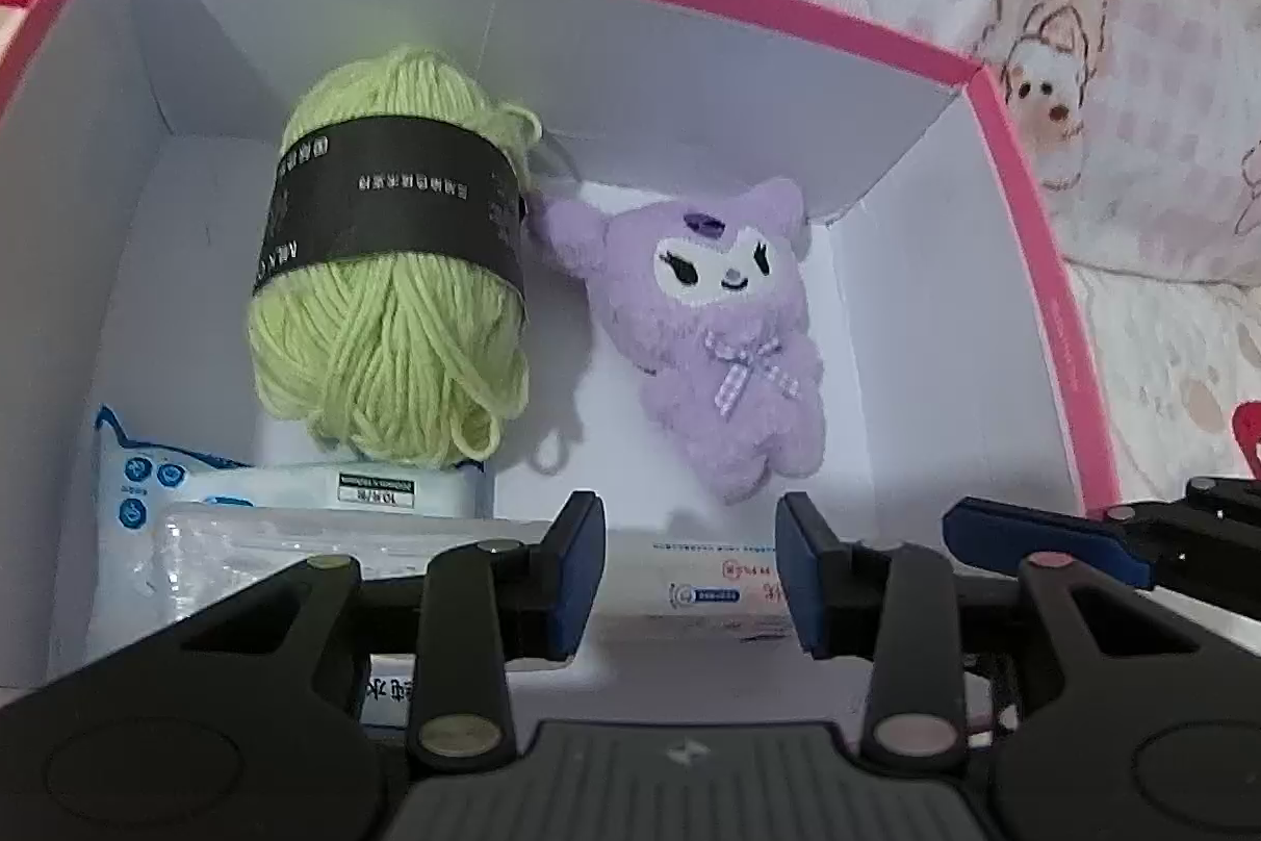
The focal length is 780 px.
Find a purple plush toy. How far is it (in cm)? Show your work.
Position in the image: (693, 285)
Edge pixels: (667, 201), (698, 473)
Apparent size = √((698 − 667)² + (473 − 201)²) = 274 px
Physical size ≈ 9.0 cm
Distance = focal length × physical size / apparent size = 780 × 9.0 / 274 = 25.6 cm
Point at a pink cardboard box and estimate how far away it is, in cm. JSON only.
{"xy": [80, 261], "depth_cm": 18.0}
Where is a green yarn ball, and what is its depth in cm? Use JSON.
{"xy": [399, 356], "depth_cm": 17.8}
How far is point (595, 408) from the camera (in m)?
0.255
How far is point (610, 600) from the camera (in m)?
0.190
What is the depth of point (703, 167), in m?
0.288
